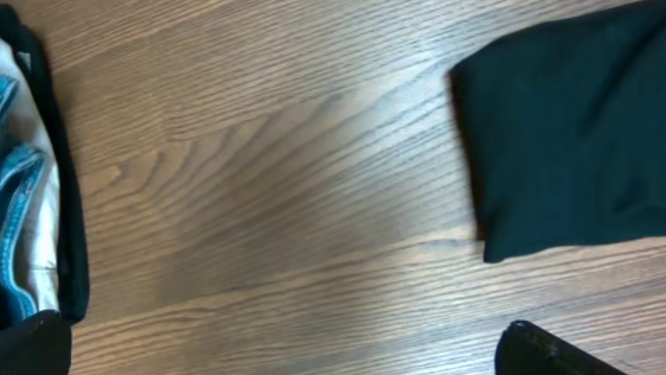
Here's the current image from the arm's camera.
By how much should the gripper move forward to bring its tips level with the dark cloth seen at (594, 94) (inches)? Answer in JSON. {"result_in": 9.2}
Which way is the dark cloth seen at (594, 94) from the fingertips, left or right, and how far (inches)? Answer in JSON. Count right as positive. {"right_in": 8.4}
